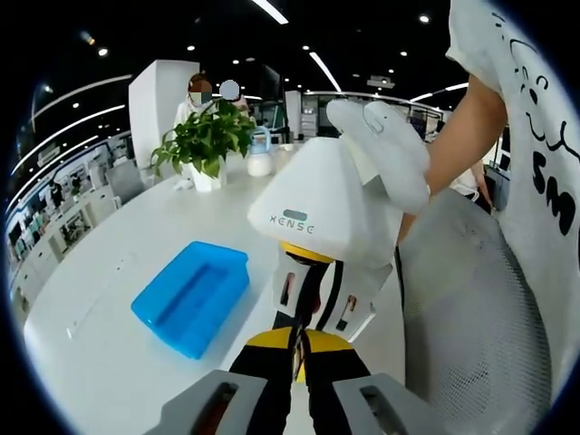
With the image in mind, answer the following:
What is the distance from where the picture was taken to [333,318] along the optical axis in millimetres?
128

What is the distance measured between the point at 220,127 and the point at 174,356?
637 mm

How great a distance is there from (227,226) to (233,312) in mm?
248

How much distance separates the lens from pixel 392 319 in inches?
8.85

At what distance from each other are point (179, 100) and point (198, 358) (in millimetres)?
3372

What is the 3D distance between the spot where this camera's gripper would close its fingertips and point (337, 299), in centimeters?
2.8

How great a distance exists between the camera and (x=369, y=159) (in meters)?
0.07

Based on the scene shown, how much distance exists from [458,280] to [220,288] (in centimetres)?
30.9

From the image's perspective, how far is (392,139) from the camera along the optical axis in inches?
2.48

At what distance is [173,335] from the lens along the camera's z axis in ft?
0.66

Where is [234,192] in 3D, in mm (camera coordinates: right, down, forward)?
(-229, -143, 623)

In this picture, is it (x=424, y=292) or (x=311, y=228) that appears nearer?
(x=311, y=228)

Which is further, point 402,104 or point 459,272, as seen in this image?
point 402,104

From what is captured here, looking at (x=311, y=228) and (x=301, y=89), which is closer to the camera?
(x=311, y=228)

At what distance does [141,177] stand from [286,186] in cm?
267.2

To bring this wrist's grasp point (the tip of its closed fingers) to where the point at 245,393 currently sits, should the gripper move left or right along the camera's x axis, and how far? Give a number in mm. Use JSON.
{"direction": "left", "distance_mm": 22}

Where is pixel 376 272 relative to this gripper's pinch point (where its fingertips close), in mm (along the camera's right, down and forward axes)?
(47, -33, 2)

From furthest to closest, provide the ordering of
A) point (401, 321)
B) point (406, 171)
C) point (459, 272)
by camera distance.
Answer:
point (401, 321) → point (459, 272) → point (406, 171)

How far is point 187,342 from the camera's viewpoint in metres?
0.16

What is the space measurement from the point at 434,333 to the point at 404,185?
232 mm

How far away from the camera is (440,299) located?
19.6 cm

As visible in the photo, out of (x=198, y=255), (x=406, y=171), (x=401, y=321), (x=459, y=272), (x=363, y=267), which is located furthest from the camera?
(x=198, y=255)

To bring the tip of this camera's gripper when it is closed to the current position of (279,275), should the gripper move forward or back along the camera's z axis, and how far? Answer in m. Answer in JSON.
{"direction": "forward", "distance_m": 0.032}

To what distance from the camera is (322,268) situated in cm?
13.8

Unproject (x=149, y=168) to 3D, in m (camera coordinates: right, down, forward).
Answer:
(-2.055, -0.893, 1.874)

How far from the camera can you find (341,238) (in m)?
0.07

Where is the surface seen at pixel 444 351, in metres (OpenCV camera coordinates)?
(0.177, 0.144, 0.149)
